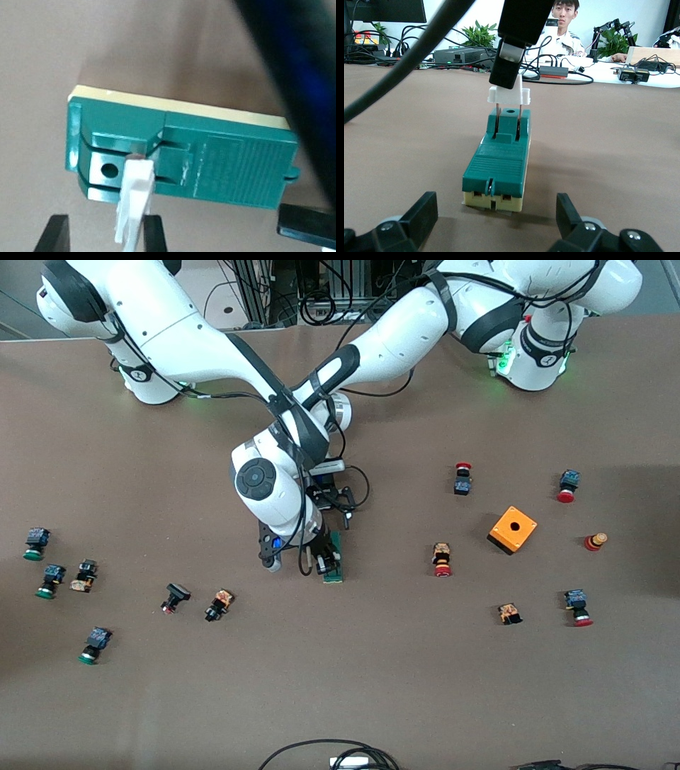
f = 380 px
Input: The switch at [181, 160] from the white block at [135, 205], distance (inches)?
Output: 1.6
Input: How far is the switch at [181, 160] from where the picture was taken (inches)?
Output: 7.8
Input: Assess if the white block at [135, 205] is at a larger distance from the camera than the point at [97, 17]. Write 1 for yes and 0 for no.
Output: 0
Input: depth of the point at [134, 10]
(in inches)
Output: 7.7
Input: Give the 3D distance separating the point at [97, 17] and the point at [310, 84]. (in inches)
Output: 4.4
